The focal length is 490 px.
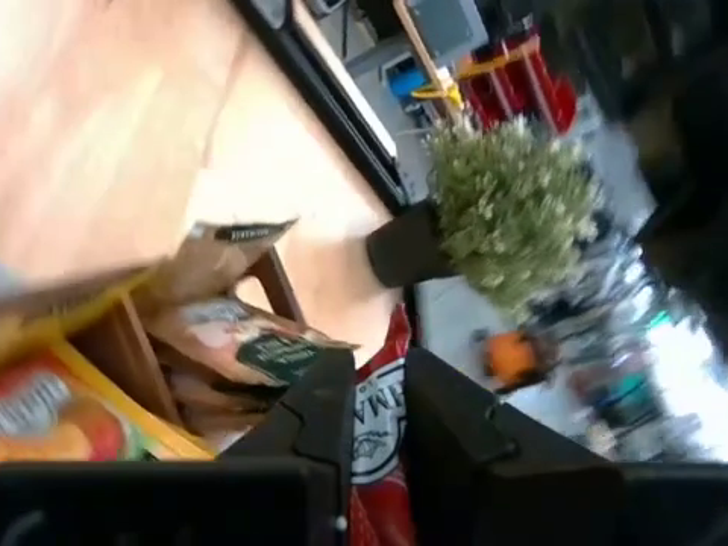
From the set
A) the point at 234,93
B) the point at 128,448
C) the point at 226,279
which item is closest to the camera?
the point at 128,448

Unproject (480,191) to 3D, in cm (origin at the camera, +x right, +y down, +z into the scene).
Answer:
(9.6, -6.8, 41.9)

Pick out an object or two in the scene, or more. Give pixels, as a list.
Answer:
- red square foil tea sachet (378, 417)

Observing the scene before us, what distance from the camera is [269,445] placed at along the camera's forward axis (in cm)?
6.1

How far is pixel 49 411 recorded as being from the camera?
12.8cm

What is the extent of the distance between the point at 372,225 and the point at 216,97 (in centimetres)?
24.5

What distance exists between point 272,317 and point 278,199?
0.199m

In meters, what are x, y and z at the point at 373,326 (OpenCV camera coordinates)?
(0.008, 0.052, 0.472)

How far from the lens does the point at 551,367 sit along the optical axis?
380.1 centimetres

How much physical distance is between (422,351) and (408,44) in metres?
2.287

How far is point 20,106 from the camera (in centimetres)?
21.0

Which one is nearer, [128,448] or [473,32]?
[128,448]

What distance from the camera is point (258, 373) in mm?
169

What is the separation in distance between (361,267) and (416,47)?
173.7cm

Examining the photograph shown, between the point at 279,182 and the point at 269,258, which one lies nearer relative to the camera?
the point at 269,258

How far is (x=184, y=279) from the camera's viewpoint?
7.77 inches

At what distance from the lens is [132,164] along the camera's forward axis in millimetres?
261

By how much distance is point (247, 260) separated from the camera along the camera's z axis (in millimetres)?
207
